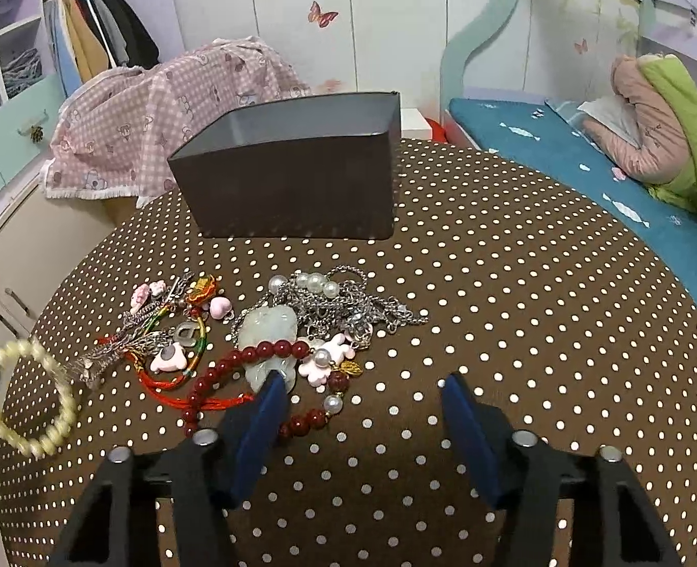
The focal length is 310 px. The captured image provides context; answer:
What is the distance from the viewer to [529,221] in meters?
0.188

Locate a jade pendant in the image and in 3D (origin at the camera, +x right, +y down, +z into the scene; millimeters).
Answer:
(270, 333), at (-35, 22, 137)

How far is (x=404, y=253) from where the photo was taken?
0.179 m

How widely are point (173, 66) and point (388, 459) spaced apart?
0.873 metres

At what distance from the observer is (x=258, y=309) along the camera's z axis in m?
0.145

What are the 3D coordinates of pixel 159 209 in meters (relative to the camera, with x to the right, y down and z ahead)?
(-0.190, -0.075, 0.268)

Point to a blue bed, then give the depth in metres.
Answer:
[593,170], 0.755 metres

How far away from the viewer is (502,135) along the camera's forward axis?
36.19 inches

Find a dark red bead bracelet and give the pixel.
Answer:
(242,368)

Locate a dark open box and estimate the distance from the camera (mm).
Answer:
[293,170], 162 mm

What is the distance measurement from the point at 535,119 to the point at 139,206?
4.715 feet

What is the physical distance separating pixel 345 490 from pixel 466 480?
0.151ft

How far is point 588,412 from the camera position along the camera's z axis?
0.101 metres

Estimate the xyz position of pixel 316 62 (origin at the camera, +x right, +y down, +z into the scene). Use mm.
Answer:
(-147, -956, 1109)

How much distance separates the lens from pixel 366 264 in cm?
17.7

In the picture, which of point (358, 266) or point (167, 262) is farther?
point (167, 262)

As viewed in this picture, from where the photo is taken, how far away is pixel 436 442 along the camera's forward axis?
4.25 inches

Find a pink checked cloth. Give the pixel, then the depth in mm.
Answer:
[171, 114], 565 mm

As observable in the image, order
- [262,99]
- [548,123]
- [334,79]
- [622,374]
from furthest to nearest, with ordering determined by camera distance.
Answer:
[334,79] → [548,123] → [262,99] → [622,374]

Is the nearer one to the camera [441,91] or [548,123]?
[548,123]

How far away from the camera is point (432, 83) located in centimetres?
116.9

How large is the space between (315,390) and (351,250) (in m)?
0.088
